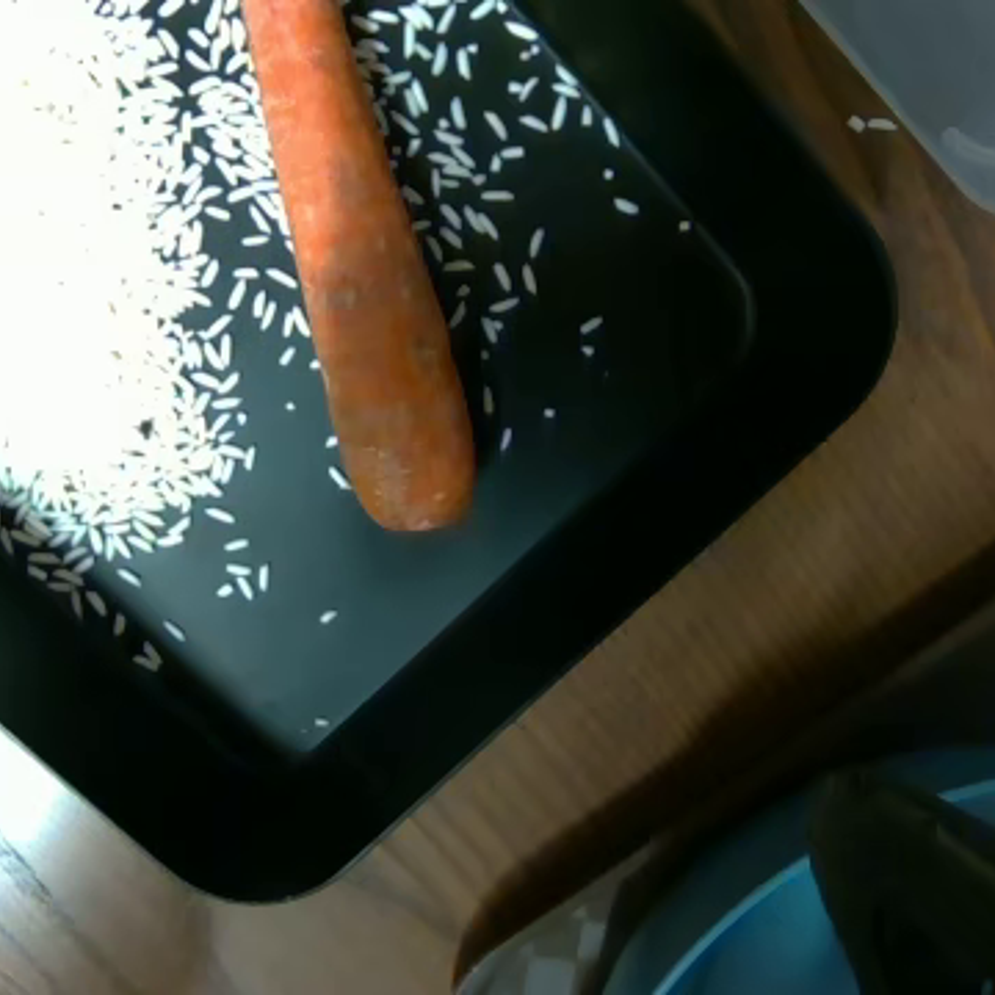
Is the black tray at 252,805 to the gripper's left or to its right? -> left
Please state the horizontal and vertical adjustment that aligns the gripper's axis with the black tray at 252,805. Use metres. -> left by 0.033 metres, down by 0.089 metres
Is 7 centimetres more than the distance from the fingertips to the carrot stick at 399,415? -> no
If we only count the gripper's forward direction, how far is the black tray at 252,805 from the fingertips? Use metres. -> 0.091 metres
